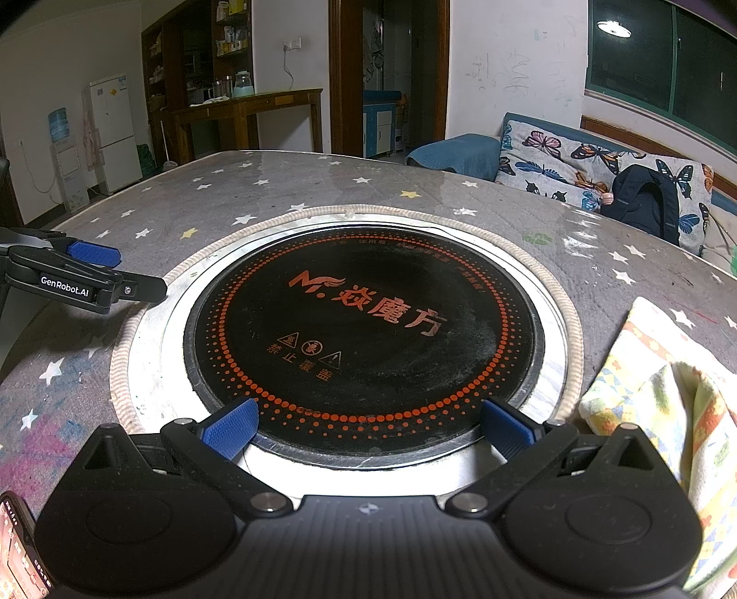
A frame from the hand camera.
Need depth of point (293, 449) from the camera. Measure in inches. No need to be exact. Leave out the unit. 5
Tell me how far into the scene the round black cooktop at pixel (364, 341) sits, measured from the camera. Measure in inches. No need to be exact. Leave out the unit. 7
